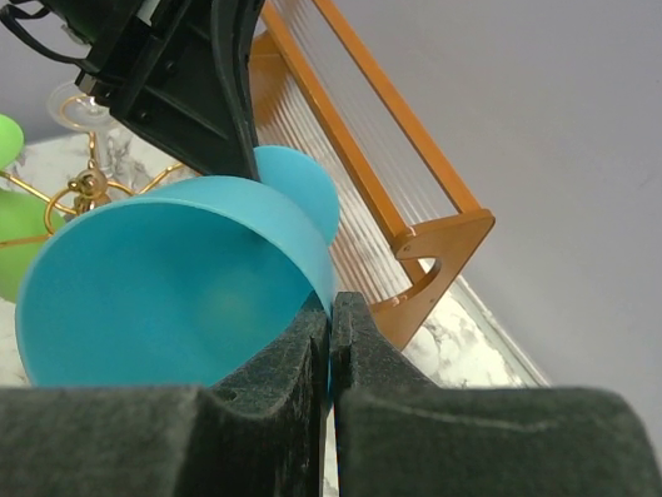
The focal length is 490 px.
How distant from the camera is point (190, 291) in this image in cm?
18.5

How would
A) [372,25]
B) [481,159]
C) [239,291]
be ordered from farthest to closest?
[372,25], [481,159], [239,291]

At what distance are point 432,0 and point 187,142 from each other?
523 mm

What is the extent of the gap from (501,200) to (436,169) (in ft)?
0.77

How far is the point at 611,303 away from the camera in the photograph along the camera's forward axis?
1.921ft

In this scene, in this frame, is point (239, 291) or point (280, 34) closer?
point (239, 291)

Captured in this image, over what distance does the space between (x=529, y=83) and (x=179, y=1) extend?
466 millimetres

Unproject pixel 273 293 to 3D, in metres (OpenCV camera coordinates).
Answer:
(-0.022, 0.017, 0.192)

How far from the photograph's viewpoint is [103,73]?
250mm

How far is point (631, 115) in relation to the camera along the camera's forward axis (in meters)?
0.49

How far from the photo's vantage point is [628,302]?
0.57 meters

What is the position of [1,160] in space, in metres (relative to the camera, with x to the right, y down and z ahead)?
(-0.239, -0.064, 0.366)

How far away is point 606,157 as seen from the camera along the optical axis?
53.0 cm

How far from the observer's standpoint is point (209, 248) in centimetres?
18.6

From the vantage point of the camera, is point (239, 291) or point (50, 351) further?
point (239, 291)

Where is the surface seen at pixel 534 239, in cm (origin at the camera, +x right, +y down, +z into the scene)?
(27.5, -1.2, 64.9)

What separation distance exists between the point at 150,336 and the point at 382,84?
450 millimetres

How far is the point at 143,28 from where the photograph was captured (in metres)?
0.25

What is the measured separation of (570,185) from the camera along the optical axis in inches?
22.80

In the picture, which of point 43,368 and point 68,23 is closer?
point 43,368

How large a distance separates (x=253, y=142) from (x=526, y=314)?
1.854ft

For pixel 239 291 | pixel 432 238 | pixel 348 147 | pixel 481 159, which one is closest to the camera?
pixel 239 291

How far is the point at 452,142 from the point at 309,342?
663 millimetres
